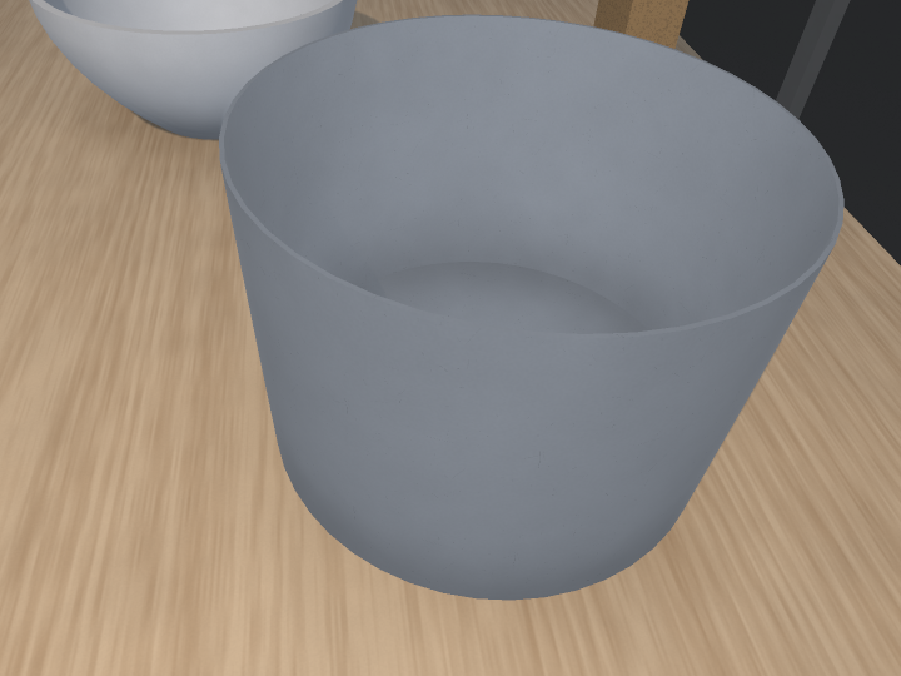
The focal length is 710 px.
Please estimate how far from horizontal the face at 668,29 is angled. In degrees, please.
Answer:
90
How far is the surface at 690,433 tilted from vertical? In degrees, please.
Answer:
1
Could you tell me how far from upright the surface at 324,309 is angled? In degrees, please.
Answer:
1
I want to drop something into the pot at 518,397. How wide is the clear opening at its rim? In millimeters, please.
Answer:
174
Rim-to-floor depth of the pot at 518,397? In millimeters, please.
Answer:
117
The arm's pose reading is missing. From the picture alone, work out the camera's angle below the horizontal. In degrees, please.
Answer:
44
